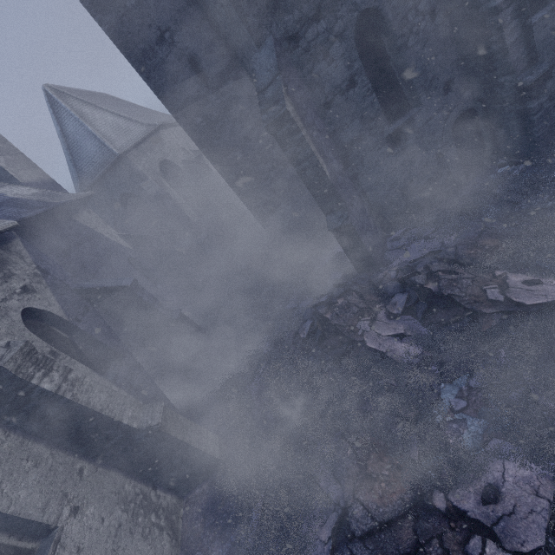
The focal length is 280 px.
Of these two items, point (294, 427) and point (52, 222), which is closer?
point (294, 427)

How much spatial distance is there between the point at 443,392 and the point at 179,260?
13963 mm

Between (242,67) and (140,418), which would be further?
(242,67)

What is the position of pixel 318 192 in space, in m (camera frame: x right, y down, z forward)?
(1.01, -2.07, 6.79)

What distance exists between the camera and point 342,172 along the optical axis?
7.22 meters

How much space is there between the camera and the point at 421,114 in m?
7.41

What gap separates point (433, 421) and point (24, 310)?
9.12m

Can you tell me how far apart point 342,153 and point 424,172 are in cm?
266

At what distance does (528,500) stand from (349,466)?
229 cm

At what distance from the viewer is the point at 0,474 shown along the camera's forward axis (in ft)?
14.5

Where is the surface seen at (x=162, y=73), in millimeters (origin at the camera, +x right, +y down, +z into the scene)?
(-3222, -5727, 7781)

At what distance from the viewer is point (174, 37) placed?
7543 mm

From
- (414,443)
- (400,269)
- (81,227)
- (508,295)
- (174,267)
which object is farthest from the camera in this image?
(174,267)

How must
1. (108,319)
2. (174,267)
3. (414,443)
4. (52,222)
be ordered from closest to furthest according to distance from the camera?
(414,443)
(108,319)
(52,222)
(174,267)

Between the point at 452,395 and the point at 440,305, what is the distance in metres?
1.67

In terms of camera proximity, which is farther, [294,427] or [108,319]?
[108,319]

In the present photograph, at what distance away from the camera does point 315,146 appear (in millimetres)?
6309

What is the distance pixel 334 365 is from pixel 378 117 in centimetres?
636

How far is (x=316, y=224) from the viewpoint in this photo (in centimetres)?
1049

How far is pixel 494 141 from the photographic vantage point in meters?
7.85

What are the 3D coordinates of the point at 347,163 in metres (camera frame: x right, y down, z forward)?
(1.89, -3.08, 7.50)

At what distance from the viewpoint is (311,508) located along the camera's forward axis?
15.2ft

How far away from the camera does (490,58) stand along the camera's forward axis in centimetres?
647
